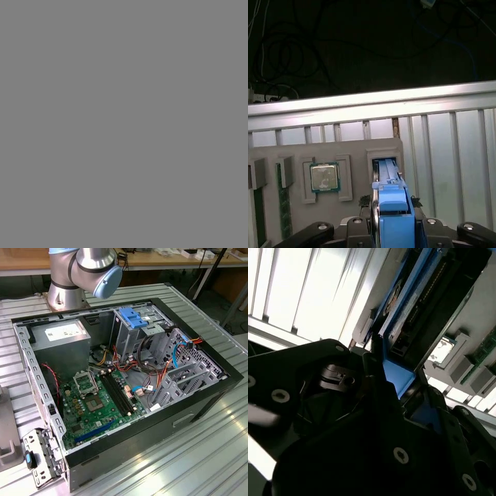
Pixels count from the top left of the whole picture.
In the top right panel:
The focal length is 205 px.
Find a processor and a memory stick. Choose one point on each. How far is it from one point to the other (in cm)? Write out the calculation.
Processor: at (324, 177), depth ≈ 25.7 cm
Memory stick: at (284, 201), depth ≈ 25.5 cm
Difference in the image plane ≈ 5.8 cm
Depth difference = 25.7 - 25.5 = 0.2 cm
Straight-line distance = sqrt(difference in the image plane^2 + depth difference^2) = sqrt(5.8^2 + 0.2^2) = 5.8 cm
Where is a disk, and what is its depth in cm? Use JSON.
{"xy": [387, 168], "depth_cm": 20.4}
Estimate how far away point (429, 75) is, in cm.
110.1
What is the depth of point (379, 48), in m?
1.08
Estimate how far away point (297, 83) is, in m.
1.08
